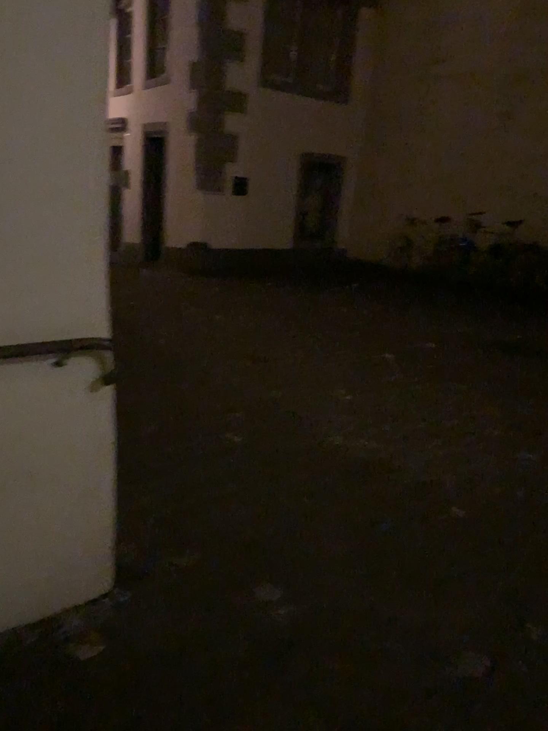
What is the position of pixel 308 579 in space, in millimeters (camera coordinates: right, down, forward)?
(122, 765, 2086)

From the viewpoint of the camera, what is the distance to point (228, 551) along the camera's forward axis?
7.25 feet

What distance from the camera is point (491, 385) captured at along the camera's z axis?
4422 millimetres

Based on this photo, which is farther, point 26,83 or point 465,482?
point 465,482

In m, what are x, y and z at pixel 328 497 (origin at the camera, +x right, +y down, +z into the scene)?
(0.24, 0.62, 2.67)

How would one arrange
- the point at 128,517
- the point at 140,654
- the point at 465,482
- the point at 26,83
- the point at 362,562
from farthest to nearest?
the point at 465,482
the point at 128,517
the point at 362,562
the point at 140,654
the point at 26,83

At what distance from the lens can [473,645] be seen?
6.02ft

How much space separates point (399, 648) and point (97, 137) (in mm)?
1667

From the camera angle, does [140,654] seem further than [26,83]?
Yes

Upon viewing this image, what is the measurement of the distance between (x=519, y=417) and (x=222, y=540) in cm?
238

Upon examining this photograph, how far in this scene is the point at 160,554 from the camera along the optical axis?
216cm

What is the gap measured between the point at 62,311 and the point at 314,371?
2979mm

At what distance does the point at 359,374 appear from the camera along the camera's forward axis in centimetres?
450

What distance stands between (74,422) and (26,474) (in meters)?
0.20

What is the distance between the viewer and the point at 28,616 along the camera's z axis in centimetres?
185

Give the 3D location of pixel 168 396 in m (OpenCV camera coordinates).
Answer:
(-0.63, 0.24, 3.68)

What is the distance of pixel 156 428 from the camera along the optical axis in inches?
125

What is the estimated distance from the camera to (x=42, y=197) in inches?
60.1

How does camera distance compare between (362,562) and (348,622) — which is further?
(362,562)

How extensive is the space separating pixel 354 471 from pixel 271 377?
1440 millimetres

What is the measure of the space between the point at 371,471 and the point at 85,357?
1.70 meters

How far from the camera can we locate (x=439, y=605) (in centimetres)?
200

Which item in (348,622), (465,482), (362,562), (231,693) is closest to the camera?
(231,693)
